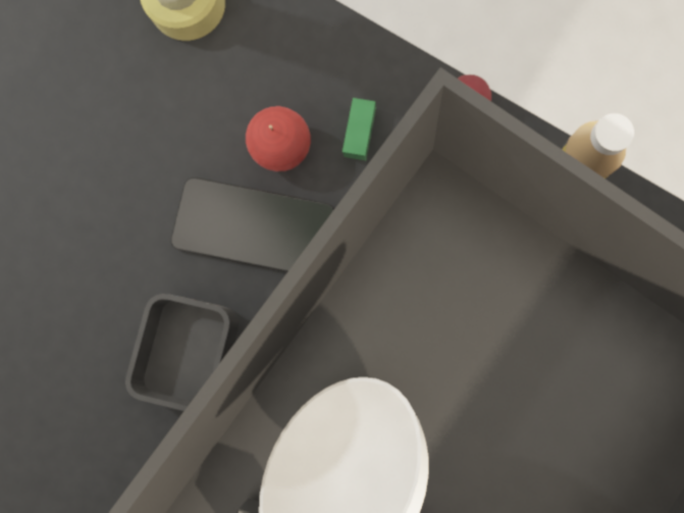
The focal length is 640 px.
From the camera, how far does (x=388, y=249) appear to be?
63.1cm

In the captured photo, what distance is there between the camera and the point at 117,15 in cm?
69.1

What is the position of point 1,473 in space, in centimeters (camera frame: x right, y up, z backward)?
(-32.9, -21.1, -64.3)

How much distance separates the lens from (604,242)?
1.775ft

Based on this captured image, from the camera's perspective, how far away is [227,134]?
664 mm

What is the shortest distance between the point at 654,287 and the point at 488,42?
1.135 metres

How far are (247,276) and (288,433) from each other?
0.599 ft

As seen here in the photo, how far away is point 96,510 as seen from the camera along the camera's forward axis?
0.630 m

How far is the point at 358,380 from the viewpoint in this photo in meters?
0.499

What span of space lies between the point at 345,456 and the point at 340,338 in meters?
0.132

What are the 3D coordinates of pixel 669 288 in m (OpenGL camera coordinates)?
(0.283, -0.027, -0.535)

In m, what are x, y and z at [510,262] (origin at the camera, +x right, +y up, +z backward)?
(0.165, -0.006, -0.618)

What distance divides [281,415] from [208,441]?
0.254 feet

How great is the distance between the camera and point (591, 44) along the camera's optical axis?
152.2 centimetres

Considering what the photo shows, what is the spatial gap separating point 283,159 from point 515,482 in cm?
37.5

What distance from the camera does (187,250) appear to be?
2.114 feet

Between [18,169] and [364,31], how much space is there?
0.384 metres

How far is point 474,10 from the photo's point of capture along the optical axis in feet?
5.115
